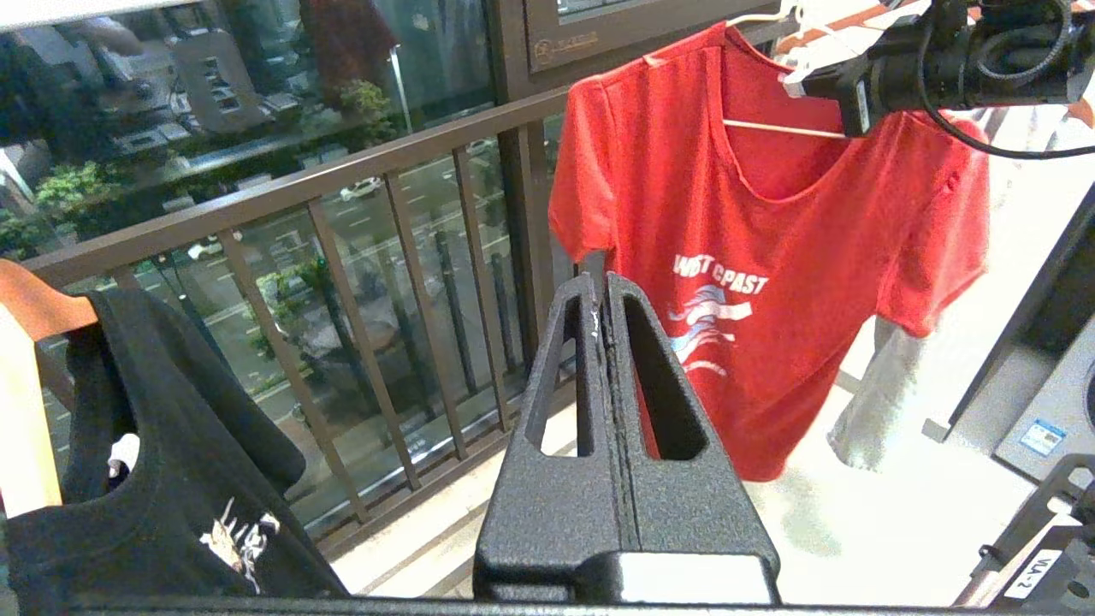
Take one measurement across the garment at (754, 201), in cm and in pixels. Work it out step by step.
Physical size ≈ 41.7 cm
Opposite edges: (625, 65), (866, 319)
Apparent size = sqrt((866 - 625)^2 + (319 - 65)^2) = 350 px
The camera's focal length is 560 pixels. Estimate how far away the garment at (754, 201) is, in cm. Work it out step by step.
Distance = focal length * physical size / apparent size = 560 * 41.7 / 350 = 66.7 cm
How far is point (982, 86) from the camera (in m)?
0.40
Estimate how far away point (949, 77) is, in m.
0.42
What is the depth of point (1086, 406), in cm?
131.6
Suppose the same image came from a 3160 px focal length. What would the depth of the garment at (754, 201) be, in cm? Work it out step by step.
Distance = focal length * physical size / apparent size = 3160 * 41.7 / 350 = 376.5 cm
